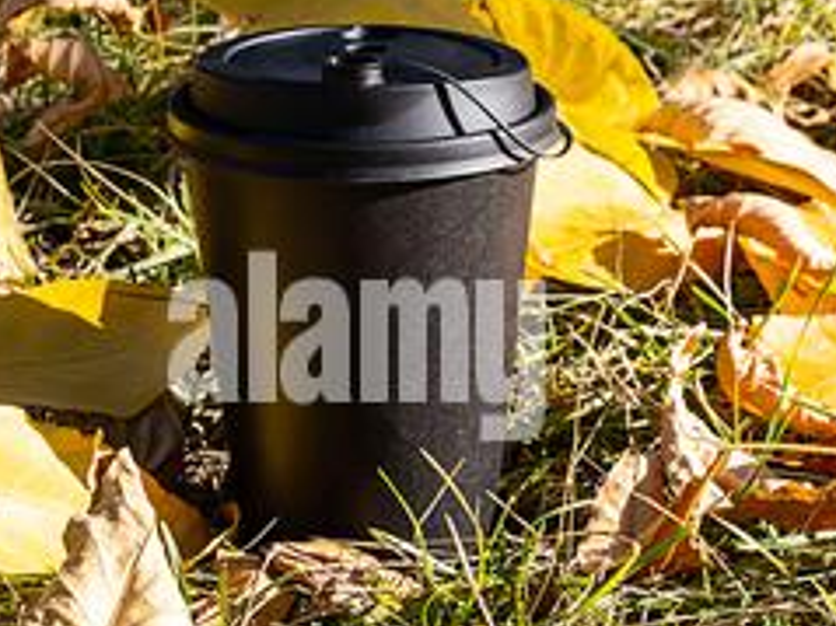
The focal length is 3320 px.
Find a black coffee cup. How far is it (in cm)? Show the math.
Pixel: (365, 267)
Opposite edges: (362, 26), (365, 533)
Span in pixels = sqrt((365 - 362)^2 + (533 - 26)^2) = 507 px
True span ≈ 12.1 cm
Depth = focal length * true span / span in pixels = 3320 * 12.1 / 507 = 79.2 cm
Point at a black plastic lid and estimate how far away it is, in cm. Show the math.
Pixel: (365, 106)
Opposite edges: (176, 103), (554, 113)
Span in pixels = sqrt((554 - 176)^2 + (113 - 103)^2) = 378 px
True span ≈ 8.8 cm
Depth = focal length * true span / span in pixels = 3320 * 8.8 / 378 = 77.3 cm
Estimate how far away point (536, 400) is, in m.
0.869
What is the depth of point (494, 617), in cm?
78.9
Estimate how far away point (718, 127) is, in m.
0.931
